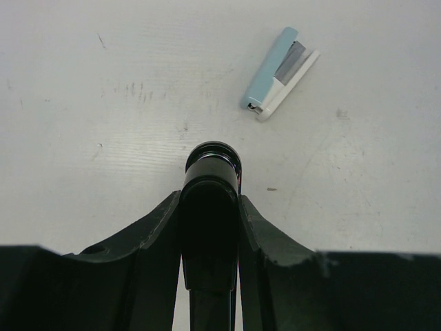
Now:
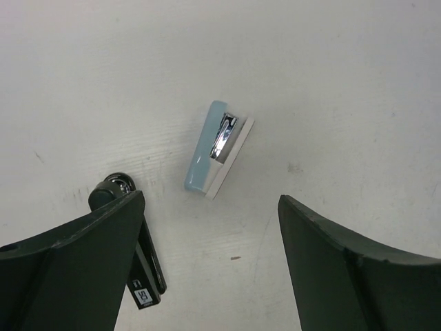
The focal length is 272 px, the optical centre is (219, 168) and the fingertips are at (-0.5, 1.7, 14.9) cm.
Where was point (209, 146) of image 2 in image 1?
[275, 65]
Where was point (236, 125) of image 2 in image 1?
[303, 54]
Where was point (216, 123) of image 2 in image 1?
[285, 47]
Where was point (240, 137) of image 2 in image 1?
[303, 67]
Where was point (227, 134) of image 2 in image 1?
[293, 60]
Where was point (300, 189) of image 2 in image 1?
[343, 135]
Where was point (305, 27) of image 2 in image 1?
out of view
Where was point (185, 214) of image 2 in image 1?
[232, 133]
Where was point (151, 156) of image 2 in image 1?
[212, 69]
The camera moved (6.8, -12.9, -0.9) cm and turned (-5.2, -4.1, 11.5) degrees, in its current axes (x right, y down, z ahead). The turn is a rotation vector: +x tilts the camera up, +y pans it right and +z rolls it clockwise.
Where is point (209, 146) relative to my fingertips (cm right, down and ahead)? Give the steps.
Same point in image 1: (275, 65)
Lens distortion: small
Corrected for the turn = (275, 65) rotated by (5.2, 4.1, -11.5) degrees = (273, 22)
Shift in y = 22 − 146 = -124 px
Pixels from centre = 22 − 168 = -146 px
Depth = (focal length × move down − pixels from centre × move ahead) / shift = (272 × (-12.9) − (-146) × (-0.9)) / (-124) = (-3508.8 − 131.4) / (-124) = -3640.2 / (-124) = 29.4 cm
Right of the camera = (x − centre x) × depth / focal length = (209 − 219) × 29.4 / 272 = -1.1 cm
Down from the camera = (y − centre y) × depth / focal length = (146 − 168) × 29.4 / 272 = -2.4 cm
From the fingertips = (right, down, depth) − fingertips = (-1.1, -2.4, 29.4) − (-0.5, 1.7, 14.9) = (-0.6, -4.1, 14.5) cm
Would the fingertips close on that exact spot? no
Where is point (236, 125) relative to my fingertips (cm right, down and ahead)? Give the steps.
Same point in image 1: (303, 54)
Lens distortion: small
Corrected for the turn = (303, 54) rotated by (5.2, 4.1, -11.5) degrees = (300, 3)
Shift in y = 3 − 125 = -122 px
Pixels from centre = 3 − 168 = -165 px
Depth = (focal length × move down − pixels from centre × move ahead) / shift = (272 × (-12.9) − (-165) × (-0.9)) / (-122) = (-3508.8 − 148.5) / (-122) = -3657.3 / (-122) = 30.0 cm
Right of the camera = (x − centre x) × depth / focal length = (236 − 219) × 30.0 / 272 = 1.9 cm
Down from the camera = (y − centre y) × depth / focal length = (125 − 168) × 30.0 / 272 = -4.7 cm
From the fingertips = (right, down, depth) − fingertips = (1.9, -4.7, 30.0) − (-0.5, 1.7, 14.9) = (2.4, -6.4, 15.1) cm
Would the fingertips close on that exact spot? no
